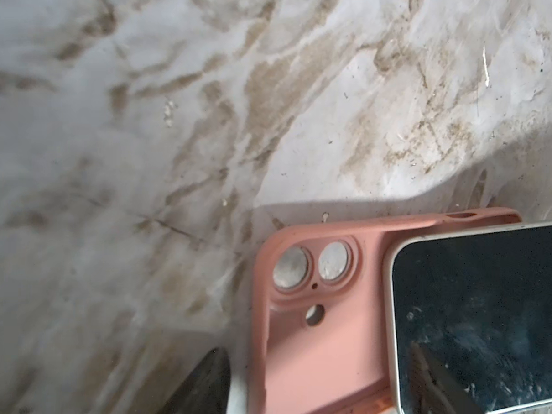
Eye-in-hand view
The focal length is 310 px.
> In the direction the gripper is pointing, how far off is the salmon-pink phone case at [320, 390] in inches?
0.5 inches more.
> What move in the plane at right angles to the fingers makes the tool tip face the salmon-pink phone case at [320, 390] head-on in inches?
The offset is 0.1 inches right and 1.1 inches down.
